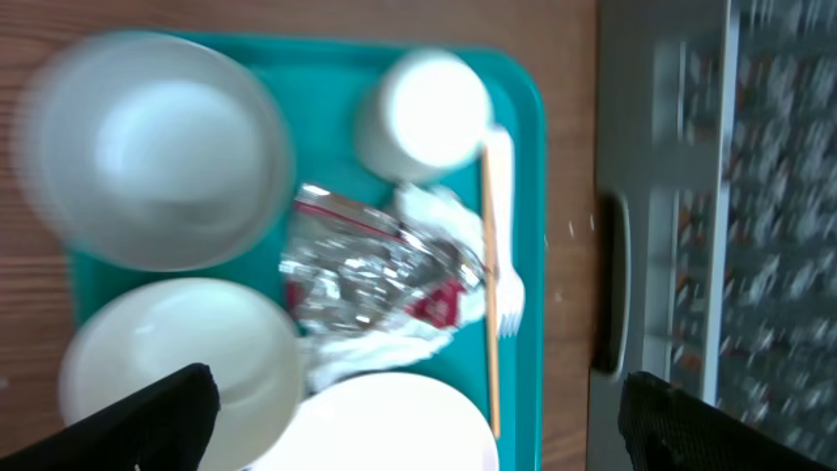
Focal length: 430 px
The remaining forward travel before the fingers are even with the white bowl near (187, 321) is 14 cm.
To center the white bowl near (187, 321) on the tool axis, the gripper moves 15 cm to the left and 9 cm down.
